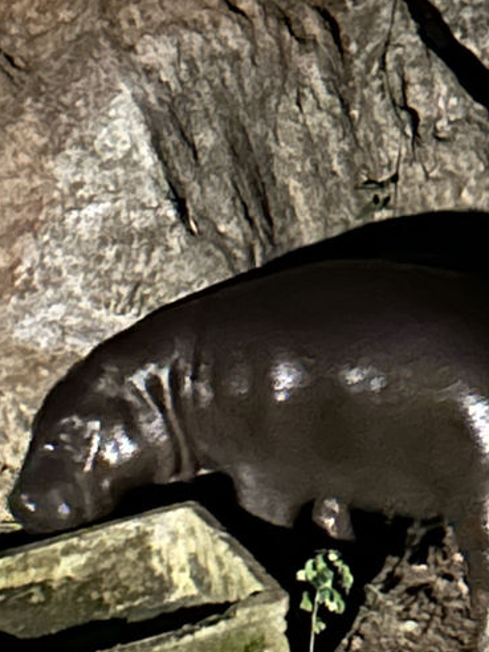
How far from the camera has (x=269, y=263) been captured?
6913 mm

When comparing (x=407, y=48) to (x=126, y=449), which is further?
(x=407, y=48)

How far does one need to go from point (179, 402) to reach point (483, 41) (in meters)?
3.00

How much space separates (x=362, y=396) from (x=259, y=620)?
35.2 inches

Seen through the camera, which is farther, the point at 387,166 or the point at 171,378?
the point at 387,166

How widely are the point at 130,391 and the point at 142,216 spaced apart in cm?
84

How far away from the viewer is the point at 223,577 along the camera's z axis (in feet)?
18.2

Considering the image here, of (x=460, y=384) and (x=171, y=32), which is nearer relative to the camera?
(x=460, y=384)

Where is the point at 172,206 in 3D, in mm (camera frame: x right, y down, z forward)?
(-274, -458, 6663)

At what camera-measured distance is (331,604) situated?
554 cm

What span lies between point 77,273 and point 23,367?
43 cm

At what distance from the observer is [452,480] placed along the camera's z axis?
5.61 meters

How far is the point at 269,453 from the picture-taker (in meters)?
5.91

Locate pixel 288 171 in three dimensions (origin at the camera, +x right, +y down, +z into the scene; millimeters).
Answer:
(177, -625, 7072)

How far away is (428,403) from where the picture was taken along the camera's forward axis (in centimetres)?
561

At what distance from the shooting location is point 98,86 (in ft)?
21.9

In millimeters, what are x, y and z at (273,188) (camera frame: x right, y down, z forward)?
(117, -552, 7030)

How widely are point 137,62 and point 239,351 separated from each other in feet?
4.84

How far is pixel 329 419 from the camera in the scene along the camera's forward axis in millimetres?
5793

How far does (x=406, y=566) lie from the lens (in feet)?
20.6

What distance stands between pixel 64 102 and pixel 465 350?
6.50 feet
